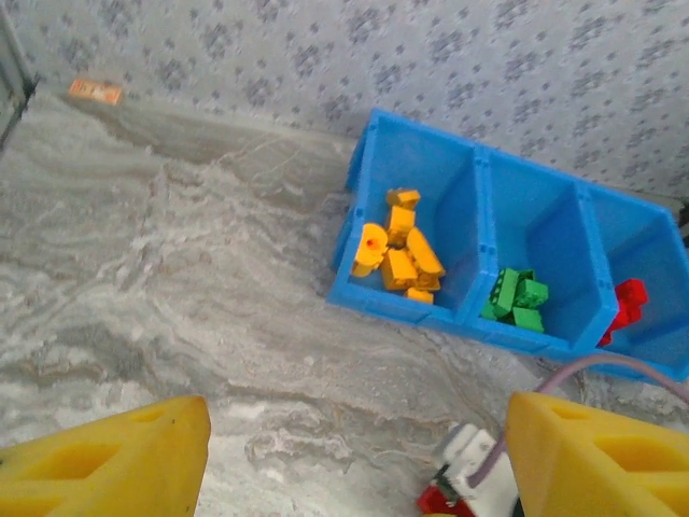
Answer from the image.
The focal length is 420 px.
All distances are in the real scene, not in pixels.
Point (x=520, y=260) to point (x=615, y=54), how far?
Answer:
About 31.0 cm.
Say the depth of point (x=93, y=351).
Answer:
About 40.3 cm.
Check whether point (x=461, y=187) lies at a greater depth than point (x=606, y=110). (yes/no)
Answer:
No.
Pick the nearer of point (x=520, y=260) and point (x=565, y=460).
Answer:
Point (x=565, y=460).
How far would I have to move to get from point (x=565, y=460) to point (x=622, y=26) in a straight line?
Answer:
About 66.6 cm.
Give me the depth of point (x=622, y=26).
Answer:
About 54.5 cm.
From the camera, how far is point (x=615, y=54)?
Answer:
About 57.8 cm.
